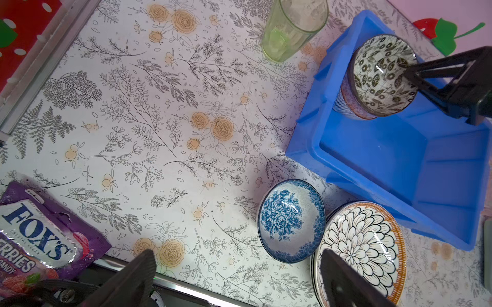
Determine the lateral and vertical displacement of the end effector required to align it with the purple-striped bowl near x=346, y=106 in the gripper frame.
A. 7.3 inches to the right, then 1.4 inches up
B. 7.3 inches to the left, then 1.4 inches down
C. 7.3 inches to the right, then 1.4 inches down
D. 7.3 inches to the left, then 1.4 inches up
A.
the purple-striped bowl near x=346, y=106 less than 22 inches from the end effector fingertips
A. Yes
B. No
A.
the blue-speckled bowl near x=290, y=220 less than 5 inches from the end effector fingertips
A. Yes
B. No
B.
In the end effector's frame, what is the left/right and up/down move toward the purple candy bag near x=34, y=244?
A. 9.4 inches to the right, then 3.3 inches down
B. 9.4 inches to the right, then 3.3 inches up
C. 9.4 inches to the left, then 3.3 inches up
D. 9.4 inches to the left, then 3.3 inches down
D.
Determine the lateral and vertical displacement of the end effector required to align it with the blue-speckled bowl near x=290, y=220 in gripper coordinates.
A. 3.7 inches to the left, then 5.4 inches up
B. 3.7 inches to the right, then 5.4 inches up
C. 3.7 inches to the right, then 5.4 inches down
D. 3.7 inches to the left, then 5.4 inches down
C.
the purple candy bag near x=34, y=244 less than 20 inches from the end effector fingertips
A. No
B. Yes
B.
